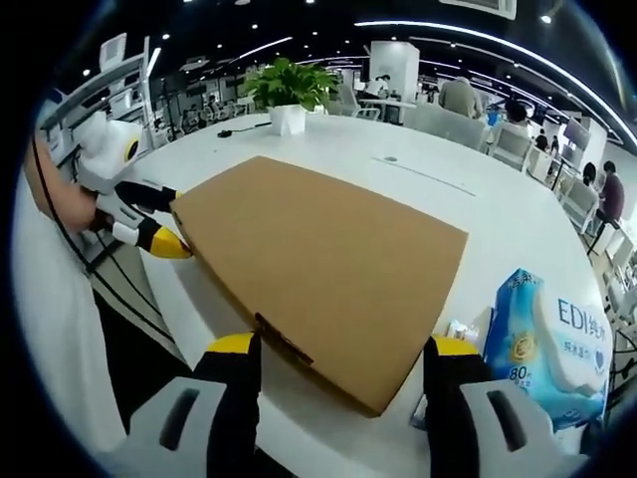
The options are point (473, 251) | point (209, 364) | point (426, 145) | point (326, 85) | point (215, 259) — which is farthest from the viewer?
point (426, 145)

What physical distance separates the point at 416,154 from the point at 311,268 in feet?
2.077

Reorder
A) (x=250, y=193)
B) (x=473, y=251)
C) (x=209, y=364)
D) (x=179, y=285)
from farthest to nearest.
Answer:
(x=473, y=251)
(x=179, y=285)
(x=250, y=193)
(x=209, y=364)

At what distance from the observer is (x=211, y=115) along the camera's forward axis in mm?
4666

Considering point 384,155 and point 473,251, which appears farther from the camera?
point 384,155

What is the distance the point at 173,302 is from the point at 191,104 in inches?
282.26

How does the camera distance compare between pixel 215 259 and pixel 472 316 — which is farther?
pixel 472 316

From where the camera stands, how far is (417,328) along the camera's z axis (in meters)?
0.094

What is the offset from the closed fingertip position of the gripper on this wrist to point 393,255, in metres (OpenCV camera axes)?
(0.025, -0.048, 0.001)

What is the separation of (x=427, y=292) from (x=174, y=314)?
0.871ft

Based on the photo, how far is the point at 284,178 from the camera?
198 mm

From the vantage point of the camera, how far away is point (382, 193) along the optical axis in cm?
39.1

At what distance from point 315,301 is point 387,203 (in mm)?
104

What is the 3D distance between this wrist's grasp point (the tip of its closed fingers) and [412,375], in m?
0.093

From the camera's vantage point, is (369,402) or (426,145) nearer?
(369,402)

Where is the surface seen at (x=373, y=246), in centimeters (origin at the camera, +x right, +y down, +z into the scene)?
(2.5, 0.1, 13.4)

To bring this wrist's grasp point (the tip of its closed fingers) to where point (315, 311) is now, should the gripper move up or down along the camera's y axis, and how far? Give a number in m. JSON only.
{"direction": "up", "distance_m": 0.022}

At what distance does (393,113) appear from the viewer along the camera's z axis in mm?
3889

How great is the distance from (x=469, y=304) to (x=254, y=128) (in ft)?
3.818

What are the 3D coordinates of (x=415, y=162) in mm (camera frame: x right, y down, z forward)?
(229, -233, 539)

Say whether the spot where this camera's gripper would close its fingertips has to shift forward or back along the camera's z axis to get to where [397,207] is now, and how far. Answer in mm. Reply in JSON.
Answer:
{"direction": "forward", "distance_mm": 37}

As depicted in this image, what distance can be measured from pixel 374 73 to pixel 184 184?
5.709 metres

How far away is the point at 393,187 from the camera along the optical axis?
1.355 ft

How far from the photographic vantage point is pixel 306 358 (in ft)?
0.280

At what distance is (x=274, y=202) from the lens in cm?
16.9

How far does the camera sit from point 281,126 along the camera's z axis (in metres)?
0.720

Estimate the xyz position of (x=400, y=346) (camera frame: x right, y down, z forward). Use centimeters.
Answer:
(3.1, 4.8, 8.8)
